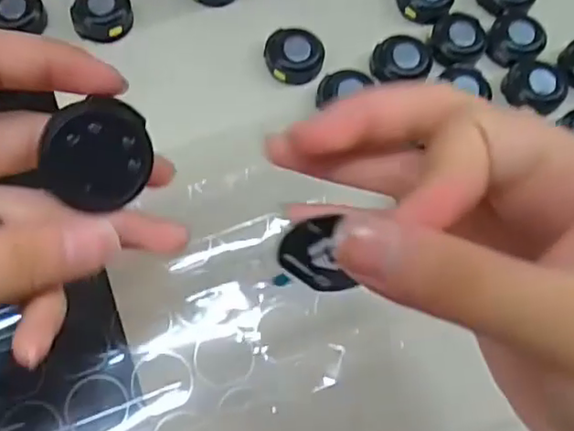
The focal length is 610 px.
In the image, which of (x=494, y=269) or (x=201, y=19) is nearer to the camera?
(x=494, y=269)

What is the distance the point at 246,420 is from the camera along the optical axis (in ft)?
0.869

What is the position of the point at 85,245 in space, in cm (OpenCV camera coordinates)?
(-5.1, 0.8, 15.4)

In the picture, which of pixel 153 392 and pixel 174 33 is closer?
pixel 153 392

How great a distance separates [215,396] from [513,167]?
17.3cm

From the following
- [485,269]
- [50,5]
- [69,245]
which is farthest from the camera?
[50,5]

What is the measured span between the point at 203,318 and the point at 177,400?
0.120ft

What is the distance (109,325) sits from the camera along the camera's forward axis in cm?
27.0

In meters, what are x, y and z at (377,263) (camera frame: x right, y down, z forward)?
(0.018, 0.010, 0.127)

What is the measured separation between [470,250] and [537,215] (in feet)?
0.091

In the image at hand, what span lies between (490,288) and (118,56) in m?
0.255

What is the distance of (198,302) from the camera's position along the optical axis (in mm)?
277

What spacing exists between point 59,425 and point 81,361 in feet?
0.090

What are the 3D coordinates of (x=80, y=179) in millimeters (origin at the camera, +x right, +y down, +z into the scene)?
(-55, -9, 159)

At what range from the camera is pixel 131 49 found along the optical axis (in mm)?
323

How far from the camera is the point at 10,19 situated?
11.89 inches

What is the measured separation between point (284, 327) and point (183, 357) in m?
0.047

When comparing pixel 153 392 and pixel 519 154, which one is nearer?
pixel 519 154

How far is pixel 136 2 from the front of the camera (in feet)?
1.079

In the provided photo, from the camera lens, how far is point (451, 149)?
142 mm

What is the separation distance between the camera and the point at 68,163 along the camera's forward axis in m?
0.156

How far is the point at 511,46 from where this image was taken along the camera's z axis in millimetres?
335

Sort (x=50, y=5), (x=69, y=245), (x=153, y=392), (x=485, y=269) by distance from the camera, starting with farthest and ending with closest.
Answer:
(x=50, y=5)
(x=153, y=392)
(x=69, y=245)
(x=485, y=269)
